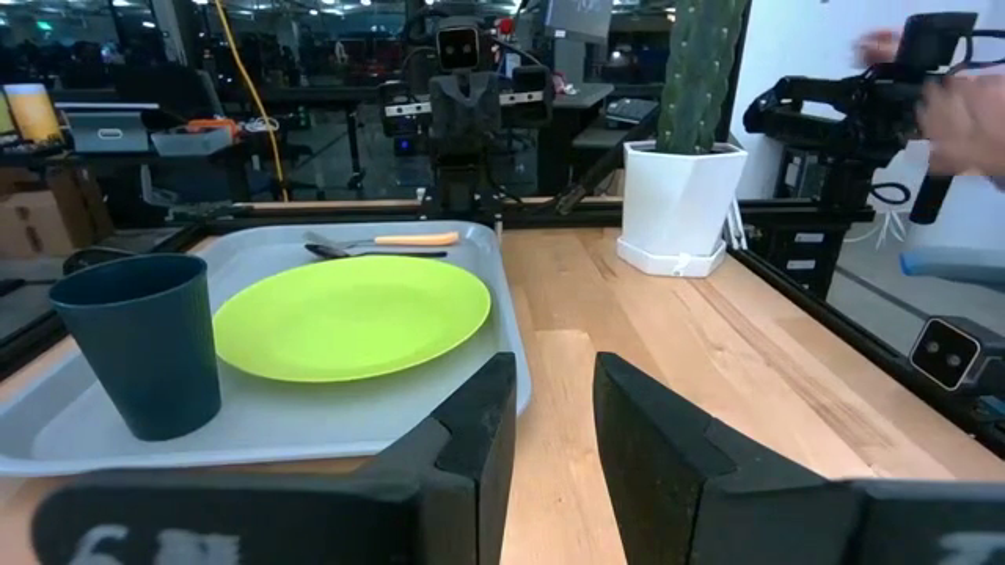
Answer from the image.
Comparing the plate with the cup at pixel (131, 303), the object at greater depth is the plate.
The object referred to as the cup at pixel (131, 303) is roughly 4.7 inches long.
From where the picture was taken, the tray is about 13.8 inches away.
